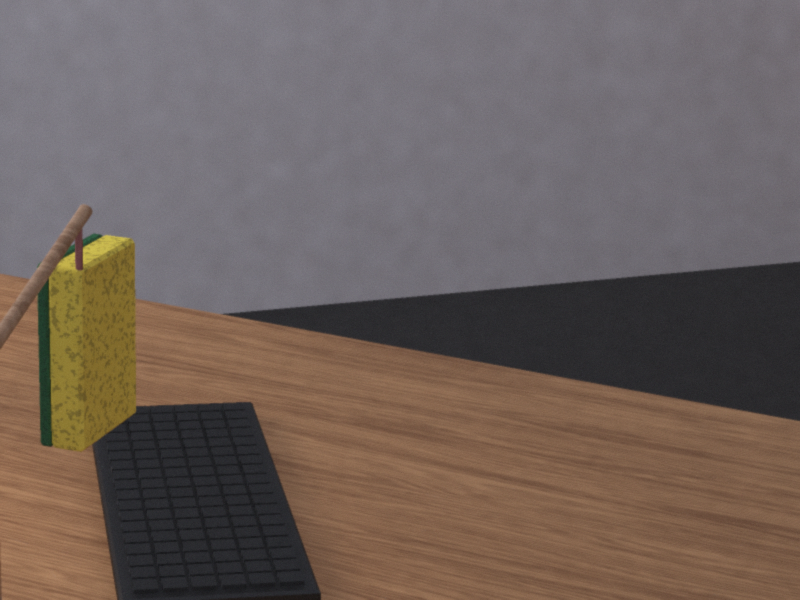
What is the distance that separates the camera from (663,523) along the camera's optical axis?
164.0 centimetres

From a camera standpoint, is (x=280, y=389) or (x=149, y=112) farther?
(x=149, y=112)

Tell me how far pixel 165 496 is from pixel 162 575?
0.439 ft

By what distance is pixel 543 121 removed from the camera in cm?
506.3

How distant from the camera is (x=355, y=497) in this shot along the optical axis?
1.670m

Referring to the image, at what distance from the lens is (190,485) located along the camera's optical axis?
5.376ft

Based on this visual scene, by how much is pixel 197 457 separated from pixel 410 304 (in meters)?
3.333

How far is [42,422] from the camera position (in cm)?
115.5

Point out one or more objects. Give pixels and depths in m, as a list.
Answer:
- sponge (87, 344): 1.141 m

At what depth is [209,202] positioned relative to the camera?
15.849ft

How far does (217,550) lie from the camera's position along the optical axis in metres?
1.533

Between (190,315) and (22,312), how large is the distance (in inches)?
39.23

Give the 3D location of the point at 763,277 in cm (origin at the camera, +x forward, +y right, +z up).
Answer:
(528.9, 84.2, 5.2)

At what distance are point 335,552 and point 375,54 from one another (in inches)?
132.58

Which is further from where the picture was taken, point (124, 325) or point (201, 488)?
point (201, 488)

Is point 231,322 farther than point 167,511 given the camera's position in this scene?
Yes

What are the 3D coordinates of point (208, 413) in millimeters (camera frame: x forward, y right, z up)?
(1779, -149, -89)

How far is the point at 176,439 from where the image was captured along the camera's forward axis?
1.727 m
